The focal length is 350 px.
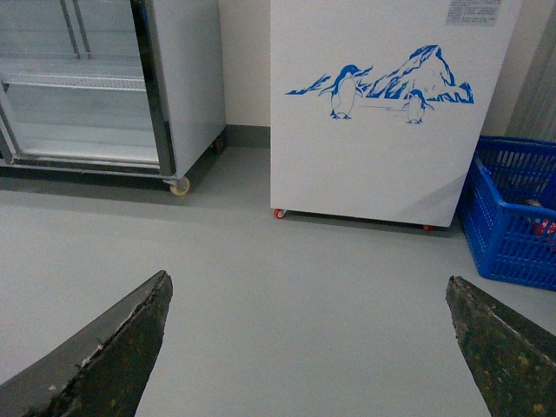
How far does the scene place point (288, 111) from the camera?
82.6cm

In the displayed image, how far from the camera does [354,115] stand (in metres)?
0.80

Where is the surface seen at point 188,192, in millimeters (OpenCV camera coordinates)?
(-291, -70, 1137)

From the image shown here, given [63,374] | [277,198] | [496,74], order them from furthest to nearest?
[277,198] > [496,74] > [63,374]

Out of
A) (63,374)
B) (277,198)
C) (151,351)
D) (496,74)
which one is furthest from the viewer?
(277,198)

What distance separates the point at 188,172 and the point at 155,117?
39.5 cm

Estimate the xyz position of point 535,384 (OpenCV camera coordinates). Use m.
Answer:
(0.052, 0.035, 0.070)

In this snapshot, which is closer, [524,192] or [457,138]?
[457,138]

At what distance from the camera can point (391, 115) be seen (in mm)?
786

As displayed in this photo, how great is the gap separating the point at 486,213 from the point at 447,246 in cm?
17.0

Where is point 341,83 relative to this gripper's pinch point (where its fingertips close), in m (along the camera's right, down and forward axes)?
(0.134, -0.311, 0.668)

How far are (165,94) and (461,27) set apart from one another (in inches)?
26.16

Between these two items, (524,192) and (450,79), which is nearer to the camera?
(450,79)

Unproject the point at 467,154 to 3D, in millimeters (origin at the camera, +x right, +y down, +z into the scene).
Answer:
(444, -139, 805)

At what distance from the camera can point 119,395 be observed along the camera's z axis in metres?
0.07

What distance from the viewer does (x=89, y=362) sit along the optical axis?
0.211ft

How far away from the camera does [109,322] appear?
75 mm

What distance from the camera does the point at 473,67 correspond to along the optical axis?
708 mm

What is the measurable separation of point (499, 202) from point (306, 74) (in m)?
0.50

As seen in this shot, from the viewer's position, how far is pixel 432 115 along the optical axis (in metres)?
0.77

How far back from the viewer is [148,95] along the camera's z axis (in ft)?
2.77

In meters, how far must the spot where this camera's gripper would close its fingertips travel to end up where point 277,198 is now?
0.86

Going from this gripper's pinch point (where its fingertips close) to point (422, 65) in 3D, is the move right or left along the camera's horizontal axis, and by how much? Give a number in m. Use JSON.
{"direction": "right", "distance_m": 0.296}

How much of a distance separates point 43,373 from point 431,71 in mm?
832

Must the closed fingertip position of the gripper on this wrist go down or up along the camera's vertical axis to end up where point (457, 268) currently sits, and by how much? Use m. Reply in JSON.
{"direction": "down", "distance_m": 0.114}
